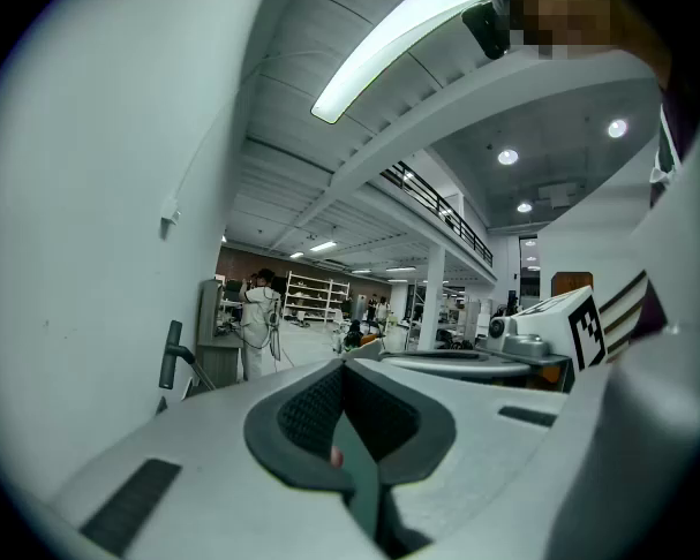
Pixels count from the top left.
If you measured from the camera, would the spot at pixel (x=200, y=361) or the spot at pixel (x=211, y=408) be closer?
The spot at pixel (x=211, y=408)
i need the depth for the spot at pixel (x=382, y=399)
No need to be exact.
Roughly 7 cm
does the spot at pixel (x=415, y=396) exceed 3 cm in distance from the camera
Yes
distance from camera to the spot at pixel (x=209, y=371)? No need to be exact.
Roughly 104 cm
